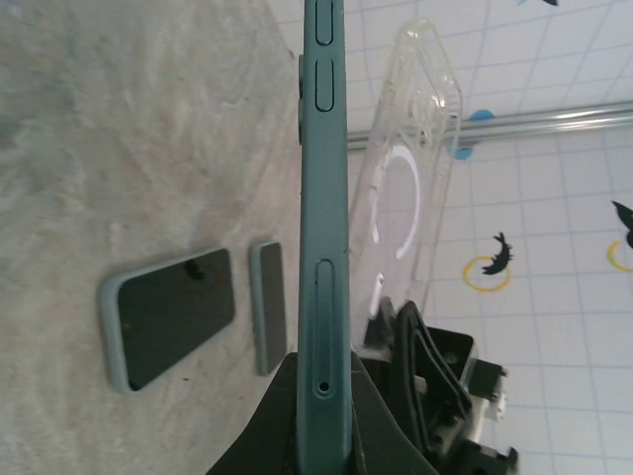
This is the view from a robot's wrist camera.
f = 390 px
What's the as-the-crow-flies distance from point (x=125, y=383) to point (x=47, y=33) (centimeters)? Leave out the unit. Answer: 19.7
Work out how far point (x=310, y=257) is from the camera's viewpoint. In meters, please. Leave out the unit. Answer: 0.068
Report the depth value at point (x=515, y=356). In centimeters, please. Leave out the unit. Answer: 65.4
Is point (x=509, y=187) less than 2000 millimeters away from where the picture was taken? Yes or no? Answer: yes
